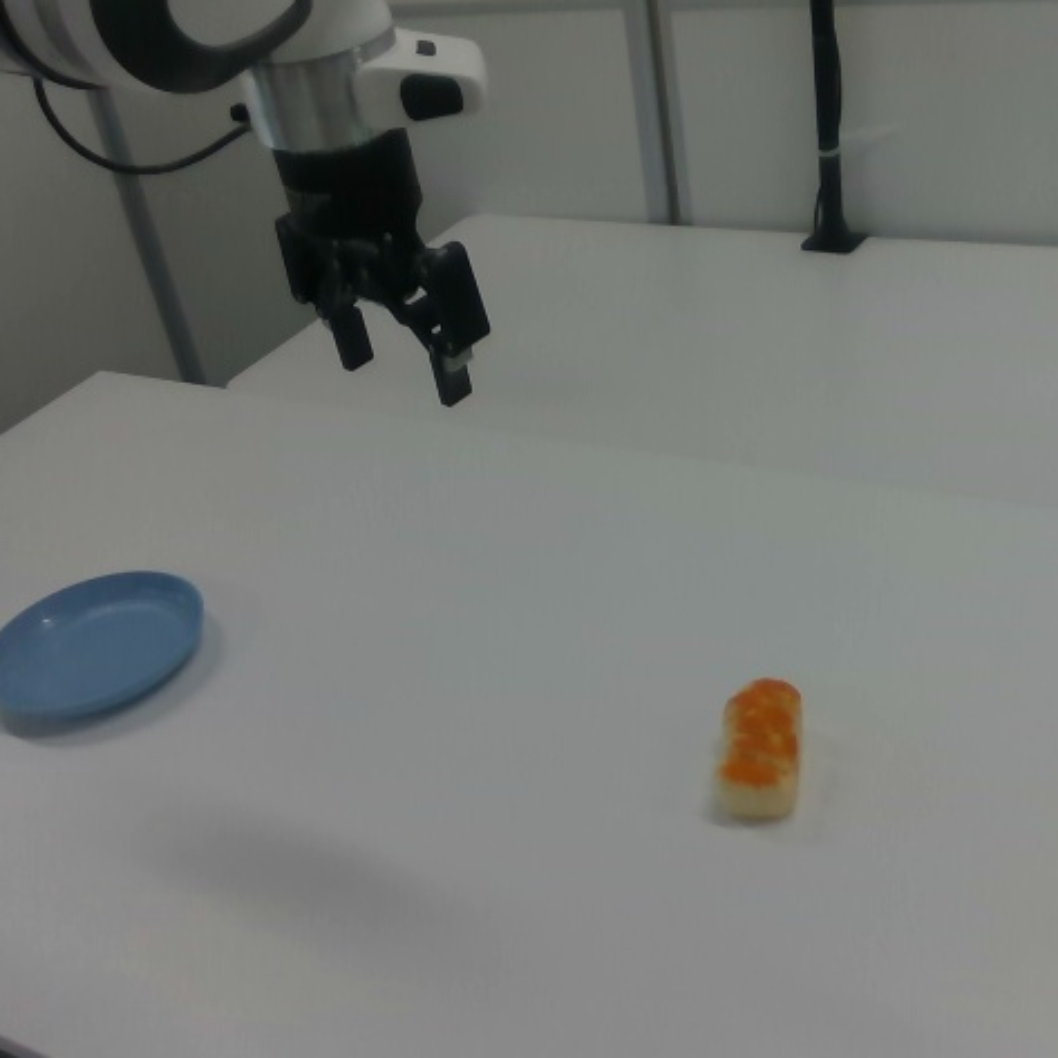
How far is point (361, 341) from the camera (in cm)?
87.9
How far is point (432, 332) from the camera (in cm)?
79.5
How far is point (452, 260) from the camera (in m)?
0.77
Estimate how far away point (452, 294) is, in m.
0.77
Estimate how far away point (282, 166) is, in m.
0.75
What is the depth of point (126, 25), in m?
0.60
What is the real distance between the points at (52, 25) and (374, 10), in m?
0.16
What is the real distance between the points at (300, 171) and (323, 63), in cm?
6.6
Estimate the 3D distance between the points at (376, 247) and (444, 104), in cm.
9.6
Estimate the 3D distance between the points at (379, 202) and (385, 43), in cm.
8.4
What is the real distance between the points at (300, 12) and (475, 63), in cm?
10.4
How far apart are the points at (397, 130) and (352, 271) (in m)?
0.09
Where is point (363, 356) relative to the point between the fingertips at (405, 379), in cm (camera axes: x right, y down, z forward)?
-3.2, -1.7, 2.4
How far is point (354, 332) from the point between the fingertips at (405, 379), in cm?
4.9
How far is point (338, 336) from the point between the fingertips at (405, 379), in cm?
5.1
